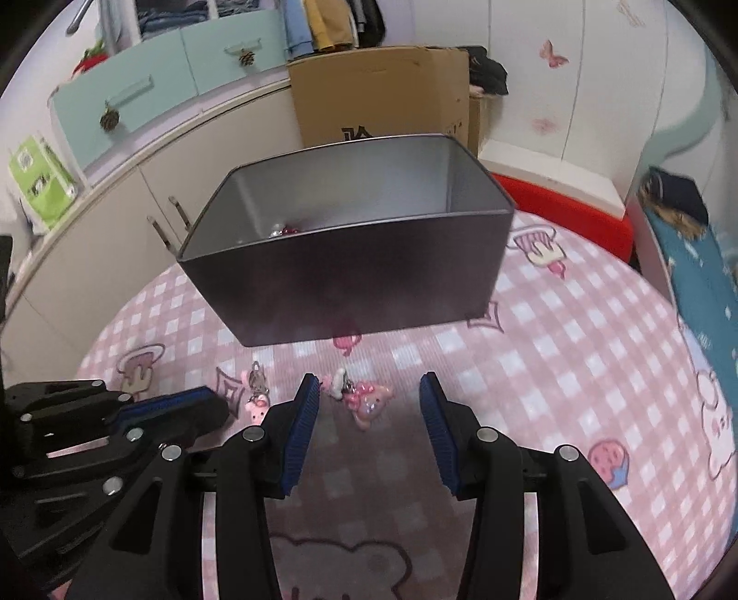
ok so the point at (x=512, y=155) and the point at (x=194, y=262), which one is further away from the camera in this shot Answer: point at (x=512, y=155)
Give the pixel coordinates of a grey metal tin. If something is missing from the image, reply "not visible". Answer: (x=346, y=277)
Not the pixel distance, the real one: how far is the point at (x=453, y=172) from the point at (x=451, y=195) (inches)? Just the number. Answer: 0.8
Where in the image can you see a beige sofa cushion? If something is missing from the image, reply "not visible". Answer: not visible
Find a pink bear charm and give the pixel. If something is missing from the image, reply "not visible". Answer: (x=369, y=402)
